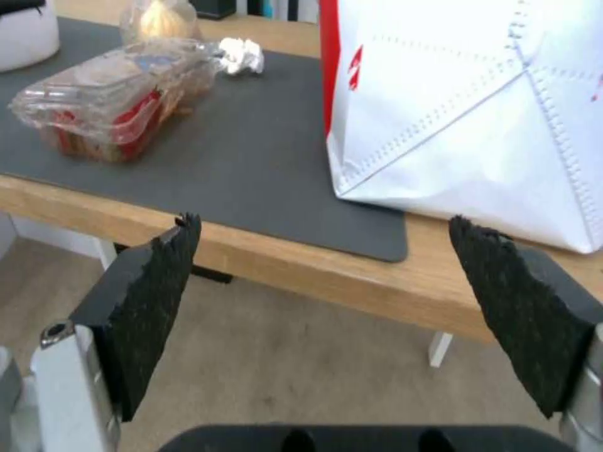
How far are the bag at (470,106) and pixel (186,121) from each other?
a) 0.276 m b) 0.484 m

a)

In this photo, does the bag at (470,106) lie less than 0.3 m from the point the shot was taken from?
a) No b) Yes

b)

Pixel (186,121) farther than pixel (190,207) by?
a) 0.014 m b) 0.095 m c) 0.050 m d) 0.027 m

b)

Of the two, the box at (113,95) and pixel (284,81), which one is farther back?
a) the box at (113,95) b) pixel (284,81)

b)

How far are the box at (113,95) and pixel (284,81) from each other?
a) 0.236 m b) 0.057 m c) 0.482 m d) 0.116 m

a)

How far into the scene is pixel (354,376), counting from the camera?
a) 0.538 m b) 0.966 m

b)

